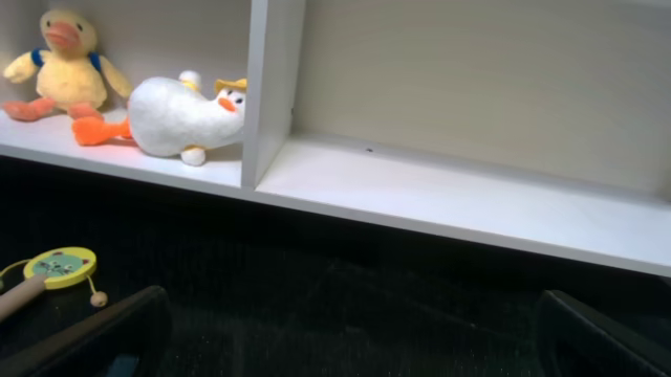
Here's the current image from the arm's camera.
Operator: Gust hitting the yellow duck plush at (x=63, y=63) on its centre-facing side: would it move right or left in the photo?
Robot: left
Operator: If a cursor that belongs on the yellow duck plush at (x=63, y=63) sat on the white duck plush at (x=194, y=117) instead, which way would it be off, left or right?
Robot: right
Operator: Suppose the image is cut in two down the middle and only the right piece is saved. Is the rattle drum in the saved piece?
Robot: no
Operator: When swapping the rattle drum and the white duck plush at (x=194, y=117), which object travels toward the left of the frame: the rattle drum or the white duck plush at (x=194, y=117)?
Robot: the white duck plush
